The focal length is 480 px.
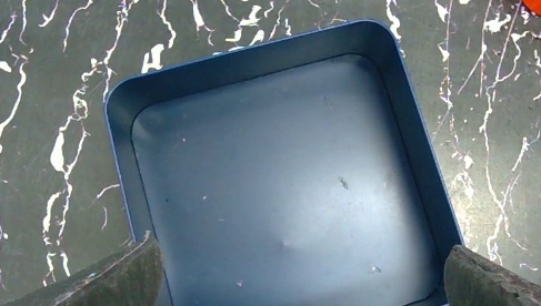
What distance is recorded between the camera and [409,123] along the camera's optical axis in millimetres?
312

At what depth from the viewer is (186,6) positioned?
371mm

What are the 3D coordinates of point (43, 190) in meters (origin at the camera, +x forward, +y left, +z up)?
(0.343, 0.156, -0.026)

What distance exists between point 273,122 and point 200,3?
10.7cm

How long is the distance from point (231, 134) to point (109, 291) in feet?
0.780

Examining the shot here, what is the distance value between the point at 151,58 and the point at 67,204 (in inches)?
4.71

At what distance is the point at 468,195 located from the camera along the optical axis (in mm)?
334

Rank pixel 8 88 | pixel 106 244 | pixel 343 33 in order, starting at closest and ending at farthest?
pixel 343 33 < pixel 106 244 < pixel 8 88

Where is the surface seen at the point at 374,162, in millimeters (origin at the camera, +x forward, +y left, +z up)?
(338, -75, -7)

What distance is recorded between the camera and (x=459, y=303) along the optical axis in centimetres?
12.7

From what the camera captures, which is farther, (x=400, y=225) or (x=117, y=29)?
(x=117, y=29)

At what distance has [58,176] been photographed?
0.345 meters

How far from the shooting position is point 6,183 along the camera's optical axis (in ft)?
1.131

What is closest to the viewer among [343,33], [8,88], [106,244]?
[343,33]

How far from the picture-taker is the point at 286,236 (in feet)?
1.078

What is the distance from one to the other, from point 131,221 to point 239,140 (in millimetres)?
100

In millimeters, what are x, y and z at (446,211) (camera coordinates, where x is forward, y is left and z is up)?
(284, -107, -35)

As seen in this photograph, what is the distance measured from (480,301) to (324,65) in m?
0.261

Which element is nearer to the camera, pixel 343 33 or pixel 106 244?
pixel 343 33

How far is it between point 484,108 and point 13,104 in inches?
13.40

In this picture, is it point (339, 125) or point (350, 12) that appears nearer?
point (339, 125)

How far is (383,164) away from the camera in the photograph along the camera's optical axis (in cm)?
33.7

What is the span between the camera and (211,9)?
369mm
